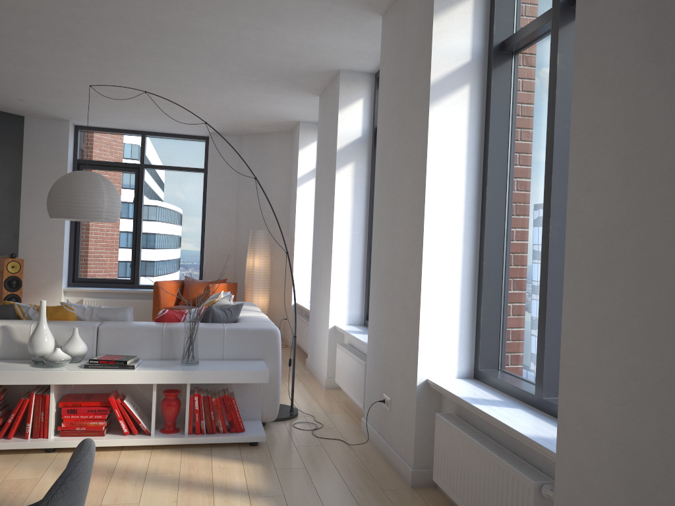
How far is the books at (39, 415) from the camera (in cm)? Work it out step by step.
Opposite edges: (42, 391), (38, 438)
Real size ≈ 29.1 cm
Apparent size = √((42 − 38)² + (438 − 391)²) = 47 px
Focal length ≈ 580 px
Distance = focal length × real size / apparent size = 580 × 29.1 / 47 = 359.1 cm
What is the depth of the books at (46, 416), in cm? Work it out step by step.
Opposite edges: (48, 388), (43, 438)
Real size ≈ 30.7 cm
Apparent size = √((48 − 43)² + (438 − 388)²) = 50 px
Distance = focal length × real size / apparent size = 580 × 30.7 / 50 = 356.1 cm
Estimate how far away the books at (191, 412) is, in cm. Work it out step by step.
Opposite edges: (191, 389), (191, 434)
Real size ≈ 29.0 cm
Apparent size = 434 − 389 = 45 px
Distance = focal length × real size / apparent size = 580 × 29.0 / 45 = 373.8 cm
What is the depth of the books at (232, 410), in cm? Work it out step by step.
Opposite edges: (225, 388), (238, 432)
Real size ≈ 30.9 cm
Apparent size = √((238 − 225)² + (432 − 388)²) = 46 px
Distance = focal length × real size / apparent size = 580 × 30.9 / 46 = 389.6 cm
